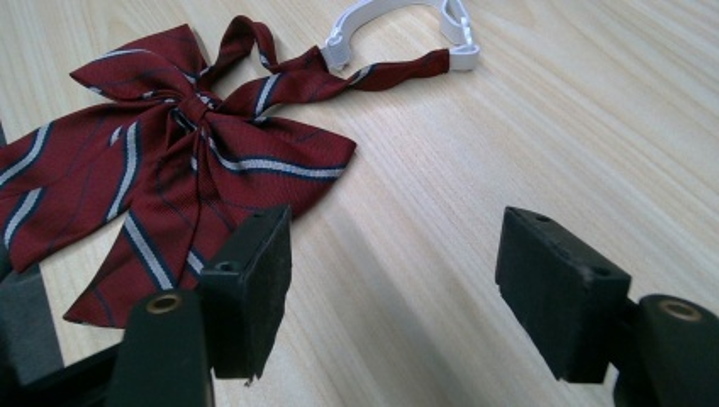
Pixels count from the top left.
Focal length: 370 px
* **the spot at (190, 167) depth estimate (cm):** 15.1
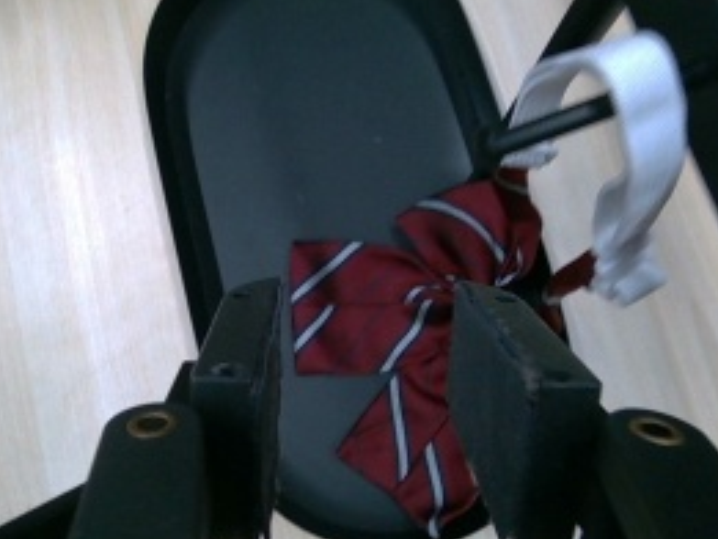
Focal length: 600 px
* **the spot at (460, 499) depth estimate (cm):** 25.4
